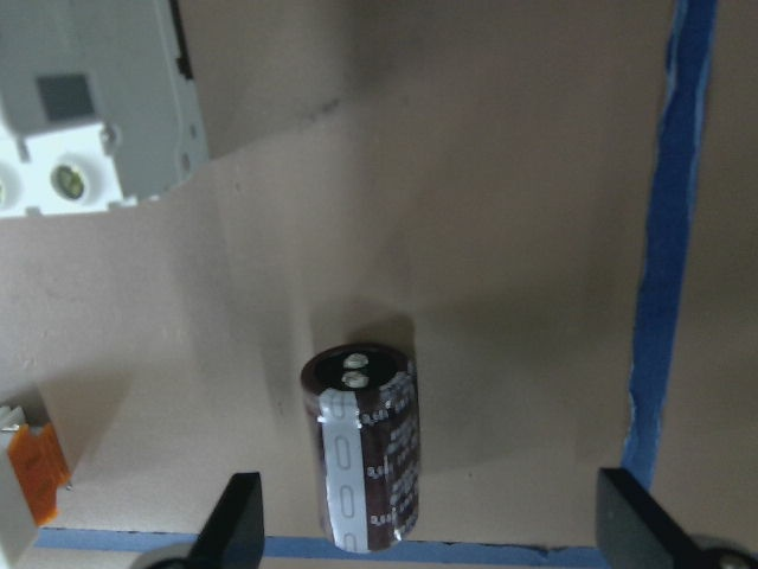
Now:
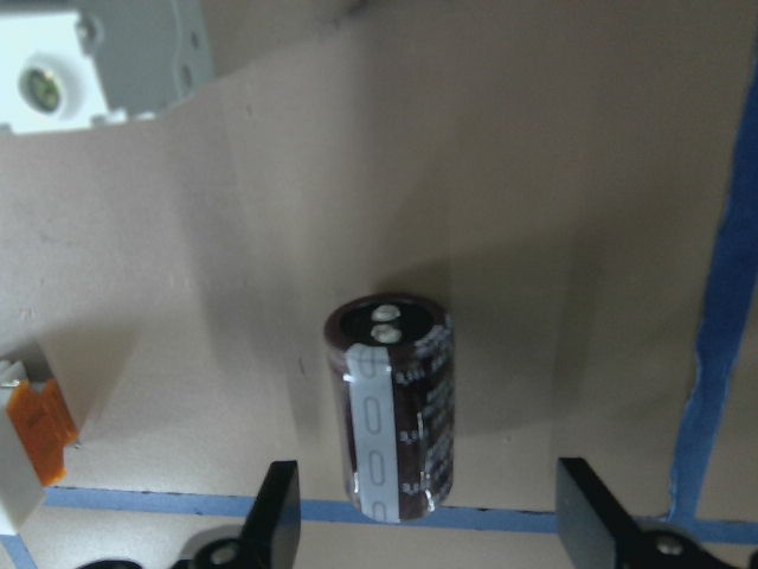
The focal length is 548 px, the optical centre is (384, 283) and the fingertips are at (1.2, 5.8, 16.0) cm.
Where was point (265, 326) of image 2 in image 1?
[249, 373]
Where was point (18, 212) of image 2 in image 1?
[28, 271]
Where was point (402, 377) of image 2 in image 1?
[368, 418]
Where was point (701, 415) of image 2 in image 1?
[639, 450]
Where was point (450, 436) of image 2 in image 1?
[414, 472]
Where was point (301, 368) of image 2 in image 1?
[280, 411]
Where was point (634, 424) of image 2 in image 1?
[581, 461]
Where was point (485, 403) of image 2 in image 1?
[447, 442]
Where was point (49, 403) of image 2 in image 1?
[45, 446]
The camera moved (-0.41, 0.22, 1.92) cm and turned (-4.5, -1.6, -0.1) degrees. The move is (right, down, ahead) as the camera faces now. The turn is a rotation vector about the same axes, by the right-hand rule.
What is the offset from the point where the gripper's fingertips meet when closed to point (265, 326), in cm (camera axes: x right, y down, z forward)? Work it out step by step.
Match in image 1: (249, 373)
Lens distortion: small
With the camera's turn undone = (249, 373) rotated by (4.5, 1.6, 0.1) degrees = (266, 329)
Disparity in y = 329 − 326 = 3 px, too small to triangulate
Depth ≈ 15.2 cm
Right of the camera = (x − centre x) × depth ÷ focal length = (265 − 384) × 15.2 ÷ 548 = -3.3 cm
Down from the camera = (y − centre y) × depth ÷ focal length = (326 − 283) × 15.2 ÷ 548 = 1.2 cm
Offset = (right, down, depth) − fingertips = (-3.3, 1.2, 15.2) − (1.2, 5.8, 16.0) = (-4.5, -4.6, -0.8) cm
Is that point where the fingertips would close? no
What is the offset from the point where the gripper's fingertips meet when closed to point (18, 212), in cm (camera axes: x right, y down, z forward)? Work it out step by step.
Match in image 1: (28, 271)
Lens distortion: small
With the camera's turn undone = (28, 271) rotated by (4.5, 1.6, 0.1) degrees = (48, 228)
Disparity in x = 48 − 18 = 30 px
Pixels from centre = 48 − 384 = -336 px
Depth = (focal length × move right − pixels from centre × move ahead) ÷ disparity = (548 × (-0.41) − (-336) × 1.92) ÷ 30 = (-224.68 − (-645.12)) ÷ 30 = 420.44 ÷ 30 = 14.0 cm
Right of the camera = (x − centre x) × depth ÷ focal length = (18 − 384) × 14.0 ÷ 548 = -9.4 cm
Down from the camera = (y − centre y) × depth ÷ focal length = (212 − 283) × 14.0 ÷ 548 = -1.8 cm
Offset = (right, down, depth) − fingertips = (-9.4, -1.8, 14.0) − (1.2, 5.8, 16.0) = (-10.6, -7.6, -2.0) cm
Is that point where the fingertips would close? no
